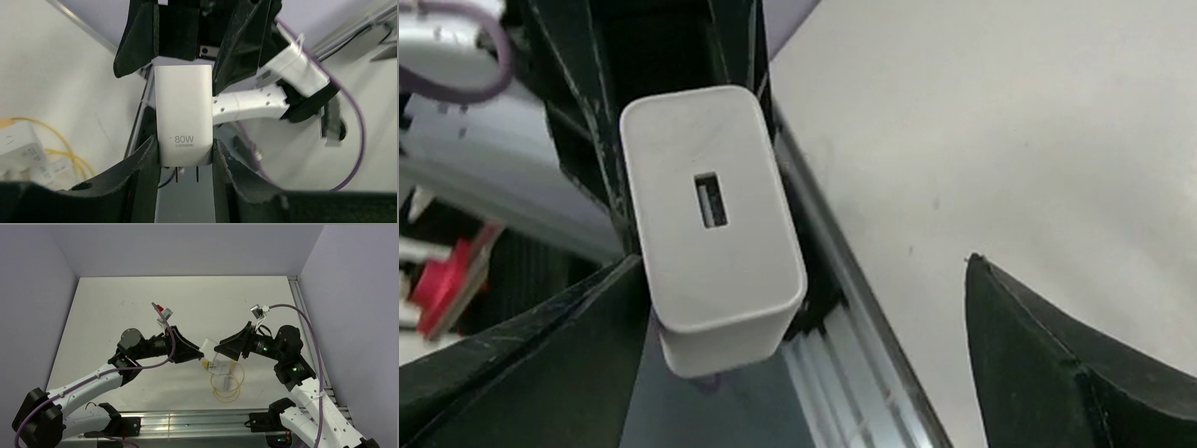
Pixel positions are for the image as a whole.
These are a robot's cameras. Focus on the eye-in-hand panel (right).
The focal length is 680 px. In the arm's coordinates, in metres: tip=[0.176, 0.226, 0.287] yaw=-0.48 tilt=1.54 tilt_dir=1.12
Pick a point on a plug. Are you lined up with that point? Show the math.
Plug: at (709, 227)
Spot straight below the gripper: (805, 270)
Gap right in the image ≈ -0.003 m
Gap up in the image ≈ 0.001 m
Image right, in the arm's axes = (cos(yaw), sin(yaw)) = (cos(-0.48), sin(-0.48)) = (0.887, -0.462)
Image up, in the arm's axes = (-sin(yaw), cos(yaw)) = (0.462, 0.887)
Move = gap right * image right + gap up * image up = -0.003 * (0.887, -0.462) + 0.001 * (0.462, 0.887) = (-0.002, 0.002) m
Goal = tip + move = (0.176, 0.226) + (-0.002, 0.002) = (0.174, 0.228) m
Length of the move = sqrt((-0.002)^2 + 0.002^2) = 0.003 m
Lined up (within 0.02 m)? 0.003 < 0.02, so yes
